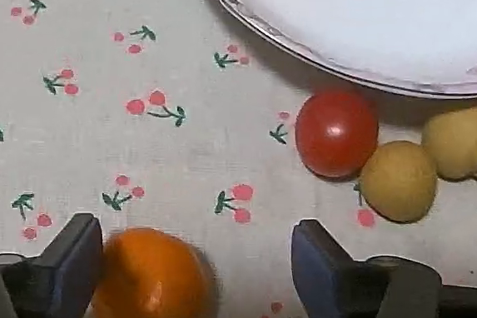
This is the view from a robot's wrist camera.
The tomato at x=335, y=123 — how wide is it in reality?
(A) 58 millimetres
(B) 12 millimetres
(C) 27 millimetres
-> (C)
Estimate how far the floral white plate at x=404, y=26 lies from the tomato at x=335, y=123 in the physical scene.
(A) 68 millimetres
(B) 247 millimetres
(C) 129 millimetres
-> (A)
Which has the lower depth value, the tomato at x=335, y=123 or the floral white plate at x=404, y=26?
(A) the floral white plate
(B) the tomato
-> (B)
